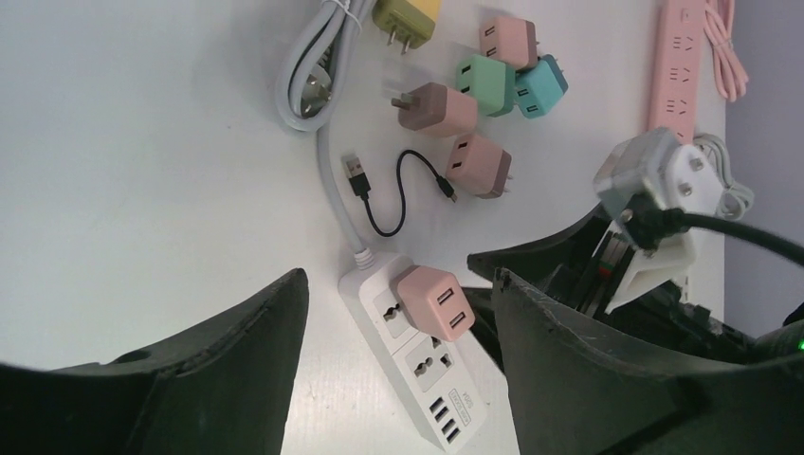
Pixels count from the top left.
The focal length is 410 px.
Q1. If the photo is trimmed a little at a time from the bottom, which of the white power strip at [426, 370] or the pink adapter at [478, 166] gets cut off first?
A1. the white power strip

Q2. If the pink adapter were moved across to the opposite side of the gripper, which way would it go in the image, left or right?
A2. left

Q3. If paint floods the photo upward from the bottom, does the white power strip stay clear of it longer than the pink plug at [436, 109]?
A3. no

